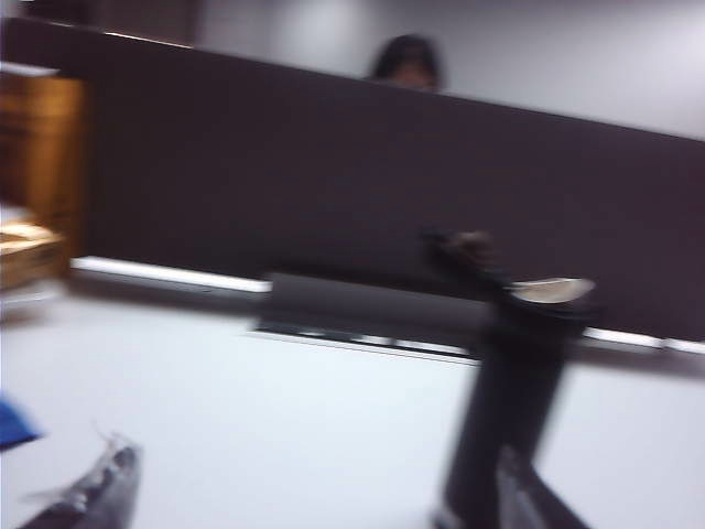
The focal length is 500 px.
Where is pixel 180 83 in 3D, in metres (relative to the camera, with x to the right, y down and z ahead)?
(-0.251, -0.252, 0.693)

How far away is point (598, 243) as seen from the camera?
2.539ft

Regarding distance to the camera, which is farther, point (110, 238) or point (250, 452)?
point (110, 238)

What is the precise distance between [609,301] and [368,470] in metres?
0.547

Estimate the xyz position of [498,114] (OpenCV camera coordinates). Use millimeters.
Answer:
(194, -216, 713)

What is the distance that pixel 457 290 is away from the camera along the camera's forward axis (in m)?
0.786

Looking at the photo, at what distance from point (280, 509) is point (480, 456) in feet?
0.524

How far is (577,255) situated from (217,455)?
60.3 centimetres

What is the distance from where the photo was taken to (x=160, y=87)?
2.279ft

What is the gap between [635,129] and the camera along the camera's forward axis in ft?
2.366

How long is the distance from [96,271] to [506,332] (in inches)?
26.34

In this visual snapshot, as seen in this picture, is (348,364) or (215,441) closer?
(215,441)

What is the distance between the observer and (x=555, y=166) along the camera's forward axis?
737 mm

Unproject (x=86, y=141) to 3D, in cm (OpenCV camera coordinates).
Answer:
(-39.1, -17.6, 71.4)

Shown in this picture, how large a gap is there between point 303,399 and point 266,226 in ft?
1.024

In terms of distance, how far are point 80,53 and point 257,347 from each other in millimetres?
466

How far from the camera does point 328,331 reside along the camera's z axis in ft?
2.319

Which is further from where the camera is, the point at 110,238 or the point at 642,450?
the point at 110,238

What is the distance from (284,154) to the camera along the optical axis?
0.726 meters

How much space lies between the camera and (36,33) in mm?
671

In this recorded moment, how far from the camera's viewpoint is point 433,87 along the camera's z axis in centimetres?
131.7
